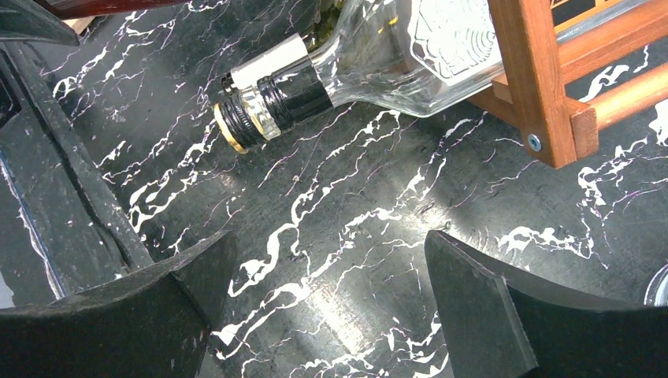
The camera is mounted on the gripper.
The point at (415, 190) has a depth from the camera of 294 mm.
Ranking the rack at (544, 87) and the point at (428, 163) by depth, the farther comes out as the point at (428, 163).
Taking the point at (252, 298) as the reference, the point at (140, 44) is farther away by 104 mm.
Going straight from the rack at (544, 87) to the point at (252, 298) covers 274 mm.
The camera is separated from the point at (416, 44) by 144 mm.
